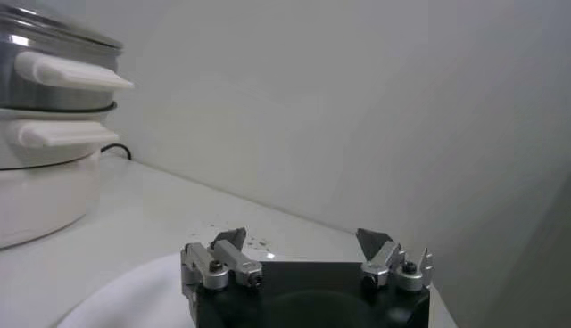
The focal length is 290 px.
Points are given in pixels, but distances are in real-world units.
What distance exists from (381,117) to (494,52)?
0.674ft

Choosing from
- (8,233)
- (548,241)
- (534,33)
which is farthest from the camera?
(548,241)

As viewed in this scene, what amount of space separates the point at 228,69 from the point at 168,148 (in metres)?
0.213

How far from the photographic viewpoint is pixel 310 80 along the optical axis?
54.2cm

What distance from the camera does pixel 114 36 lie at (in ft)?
1.964

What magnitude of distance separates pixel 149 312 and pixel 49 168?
0.610 feet

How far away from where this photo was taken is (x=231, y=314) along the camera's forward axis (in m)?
0.123

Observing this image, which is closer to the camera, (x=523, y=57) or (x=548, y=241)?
(x=523, y=57)

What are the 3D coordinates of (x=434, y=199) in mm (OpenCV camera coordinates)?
(273, 63, 543)

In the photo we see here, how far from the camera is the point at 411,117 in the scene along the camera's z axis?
521 mm

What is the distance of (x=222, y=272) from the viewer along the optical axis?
0.142 metres

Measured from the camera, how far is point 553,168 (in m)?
0.496

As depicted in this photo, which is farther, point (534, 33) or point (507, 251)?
point (507, 251)

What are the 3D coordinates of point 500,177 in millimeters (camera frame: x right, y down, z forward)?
(377, 22, 514)

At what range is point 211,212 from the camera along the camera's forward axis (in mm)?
510

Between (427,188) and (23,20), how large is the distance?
587 mm

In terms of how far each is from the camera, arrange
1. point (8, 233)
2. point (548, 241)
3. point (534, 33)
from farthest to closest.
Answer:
point (548, 241) → point (534, 33) → point (8, 233)

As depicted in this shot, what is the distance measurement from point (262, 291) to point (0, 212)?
0.297m

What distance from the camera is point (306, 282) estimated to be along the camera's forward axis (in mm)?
149

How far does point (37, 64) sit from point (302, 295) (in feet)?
0.924

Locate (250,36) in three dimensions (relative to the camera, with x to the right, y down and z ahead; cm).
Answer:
(-7.3, -24.4, 54.9)

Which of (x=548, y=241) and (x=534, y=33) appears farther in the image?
(x=548, y=241)

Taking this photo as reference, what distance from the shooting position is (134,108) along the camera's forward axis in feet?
2.036
